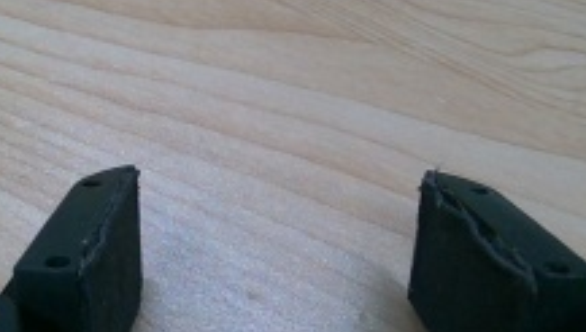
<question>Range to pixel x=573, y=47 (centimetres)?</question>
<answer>roughly 16.4 centimetres</answer>
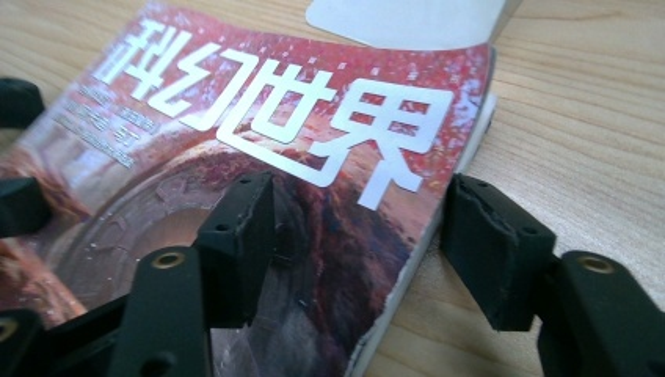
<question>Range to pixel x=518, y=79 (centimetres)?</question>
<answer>roughly 12.3 centimetres</answer>
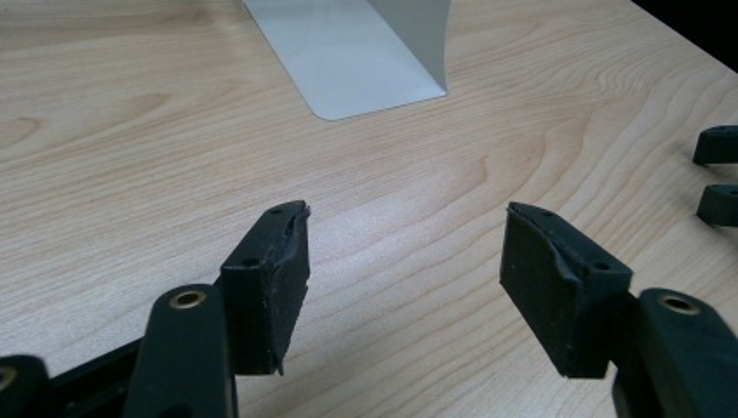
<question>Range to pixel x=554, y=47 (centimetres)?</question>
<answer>roughly 29.7 centimetres</answer>
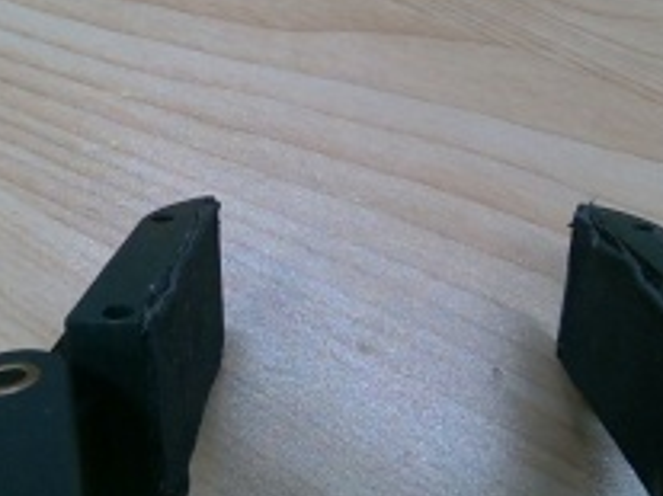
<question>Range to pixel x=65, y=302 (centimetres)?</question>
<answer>roughly 11.1 centimetres</answer>
